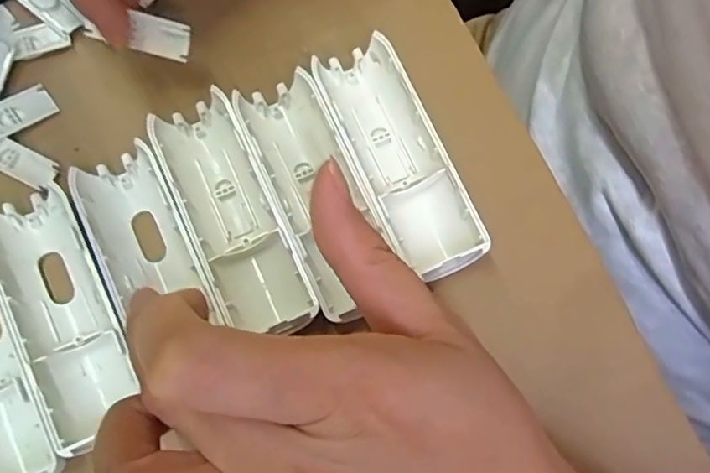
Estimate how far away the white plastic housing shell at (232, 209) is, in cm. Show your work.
Endpoints: (178, 113), (278, 333)
Actual span ≈ 9.0 cm
Span in pixels = sqrt((278 - 178)^2 + (333 - 113)^2) = 242 px
Focal length ≈ 550 px
Depth = focal length * actual span / span in pixels = 550 * 9.0 / 242 = 20.5 cm
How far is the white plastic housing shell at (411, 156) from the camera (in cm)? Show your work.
Endpoints: (352, 51), (460, 269)
Actual span ≈ 9.3 cm
Span in pixels = sqrt((460 - 352)^2 + (269 - 51)^2) = 243 px
Depth = focal length * actual span / span in pixels = 550 * 9.3 / 243 = 21.0 cm
